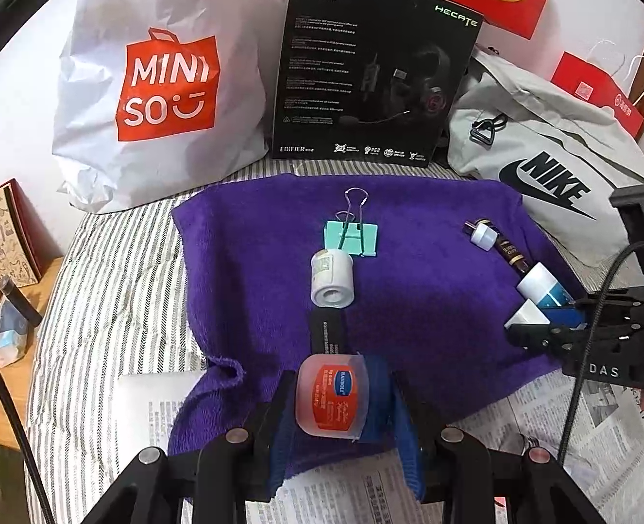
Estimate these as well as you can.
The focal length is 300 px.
### The white Miniso bag located at (154, 87) nearer to the lens than the grey Nike bag located at (552, 170)? (yes/no)
Yes

### Checking: how far is the purple towel located at (435, 267) from my camera right now?
~24.8 cm

### Distance of the small petroleum jelly jar located at (331, 396) from the lens?
~10.1 cm

### What is the distance between the camera and the black headset box located at (372, 73)?
~27.7 cm

### What's the depth of pixel (256, 123) in this frame?
~29.6 cm

### Estimate the camera's range to pixel (165, 122).
~20.2 cm

